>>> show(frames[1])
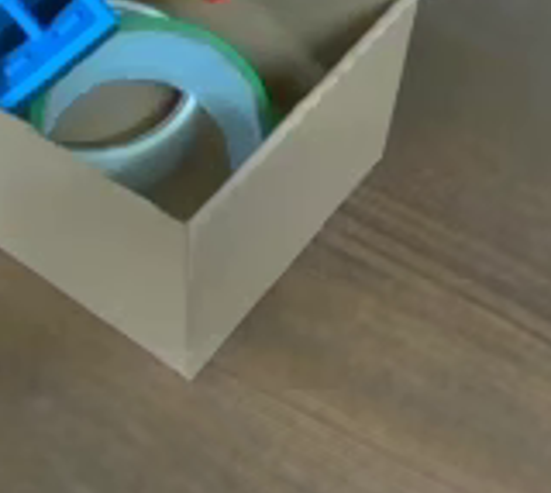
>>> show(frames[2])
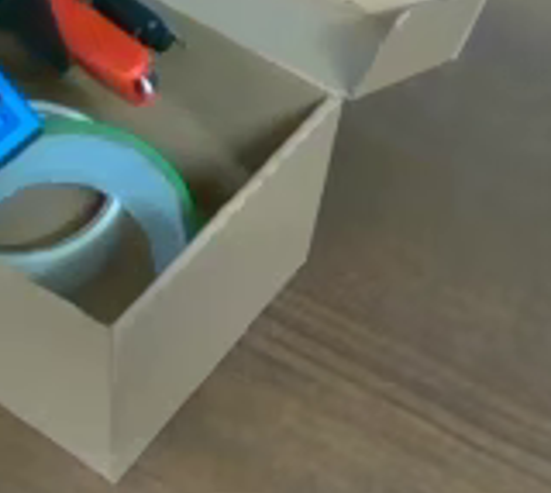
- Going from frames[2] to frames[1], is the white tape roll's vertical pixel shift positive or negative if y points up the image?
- positive
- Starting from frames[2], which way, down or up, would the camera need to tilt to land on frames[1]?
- down
